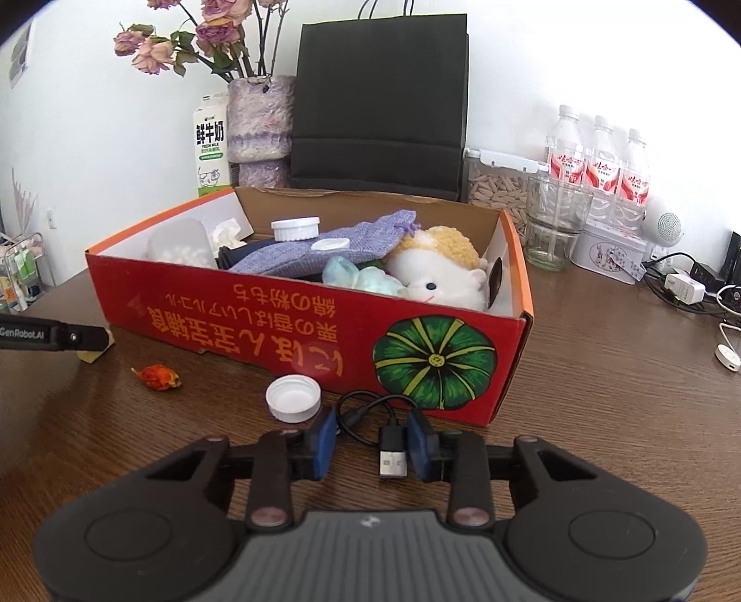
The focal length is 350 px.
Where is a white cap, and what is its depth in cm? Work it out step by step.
Pixel: (293, 397)
Edge pixels: (265, 399), (321, 399)
Apparent size = 321 - 265 = 56 px
Real size ≈ 3.1 cm
Depth = focal length * real size / apparent size = 350 * 3.1 / 56 = 19.4 cm
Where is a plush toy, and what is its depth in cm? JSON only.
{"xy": [440, 273], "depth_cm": 22.8}
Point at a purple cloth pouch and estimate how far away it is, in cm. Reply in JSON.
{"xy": [301, 258], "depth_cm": 17.6}
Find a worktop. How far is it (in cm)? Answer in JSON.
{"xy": [602, 394], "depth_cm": 20.0}
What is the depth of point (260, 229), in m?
0.41
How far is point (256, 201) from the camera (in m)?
0.39
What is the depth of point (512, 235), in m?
0.24
